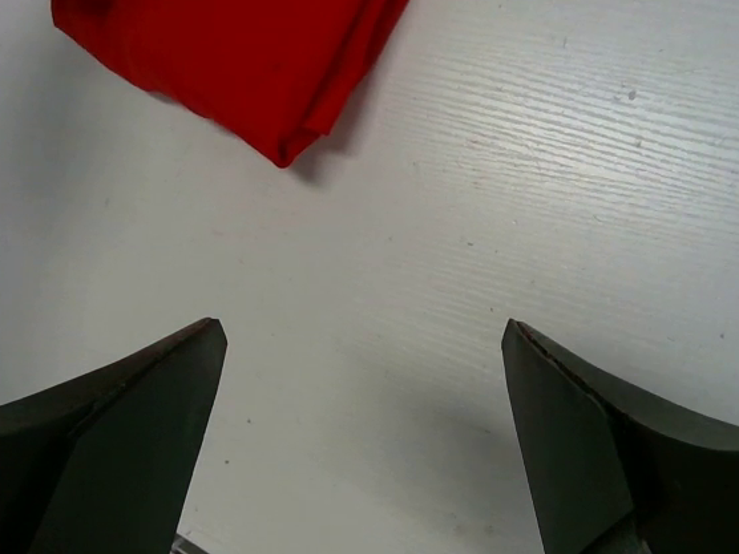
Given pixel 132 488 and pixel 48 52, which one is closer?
pixel 132 488

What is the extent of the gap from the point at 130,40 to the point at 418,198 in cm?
21.0

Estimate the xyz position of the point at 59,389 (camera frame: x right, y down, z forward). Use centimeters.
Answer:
(-5.6, 2.0, 9.5)

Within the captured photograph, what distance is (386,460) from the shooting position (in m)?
0.292

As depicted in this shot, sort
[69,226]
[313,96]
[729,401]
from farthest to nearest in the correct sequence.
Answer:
1. [69,226]
2. [313,96]
3. [729,401]

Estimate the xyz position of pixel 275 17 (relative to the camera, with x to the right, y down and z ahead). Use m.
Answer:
(-0.050, -0.138, 0.276)

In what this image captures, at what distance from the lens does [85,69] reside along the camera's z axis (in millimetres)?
379

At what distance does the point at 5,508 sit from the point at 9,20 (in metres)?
0.478

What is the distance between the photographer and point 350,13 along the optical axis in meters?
0.258

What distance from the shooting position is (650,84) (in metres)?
0.229

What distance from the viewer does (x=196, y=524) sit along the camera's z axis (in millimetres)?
353

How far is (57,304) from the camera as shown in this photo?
0.402m

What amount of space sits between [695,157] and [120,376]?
0.239 m

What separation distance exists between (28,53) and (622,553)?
1.619ft

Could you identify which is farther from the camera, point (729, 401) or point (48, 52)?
point (48, 52)

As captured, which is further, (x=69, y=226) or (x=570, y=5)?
(x=69, y=226)

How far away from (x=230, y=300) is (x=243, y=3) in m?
0.173

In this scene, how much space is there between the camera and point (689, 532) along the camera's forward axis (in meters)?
0.061

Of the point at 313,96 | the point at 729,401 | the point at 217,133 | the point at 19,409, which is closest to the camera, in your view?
the point at 19,409

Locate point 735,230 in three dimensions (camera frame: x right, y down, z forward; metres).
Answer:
(0.158, -0.020, 0.218)

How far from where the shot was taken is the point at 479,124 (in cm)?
26.3

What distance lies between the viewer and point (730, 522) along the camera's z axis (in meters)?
0.055

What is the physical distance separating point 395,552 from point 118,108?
0.341 meters
